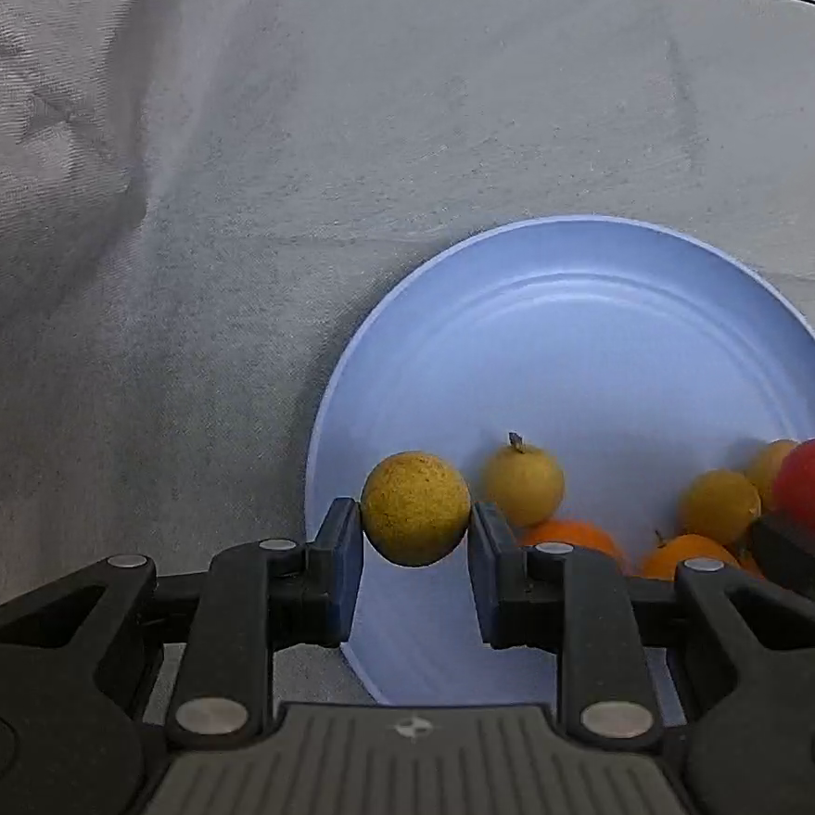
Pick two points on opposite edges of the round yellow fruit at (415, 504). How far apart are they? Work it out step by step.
Physical size ≈ 2.5 cm
Endpoints: (415, 452), (415, 566)
Apparent size = 566 - 452 = 114 px
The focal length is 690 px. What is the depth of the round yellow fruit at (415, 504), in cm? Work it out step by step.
Distance = focal length * physical size / apparent size = 690 * 2.5 / 114 = 15.1 cm
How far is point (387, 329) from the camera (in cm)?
22.2
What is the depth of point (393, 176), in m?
0.276
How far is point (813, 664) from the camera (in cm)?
6.3
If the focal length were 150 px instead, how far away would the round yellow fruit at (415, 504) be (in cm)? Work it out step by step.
Distance = focal length * physical size / apparent size = 150 * 2.5 / 114 = 3.3 cm
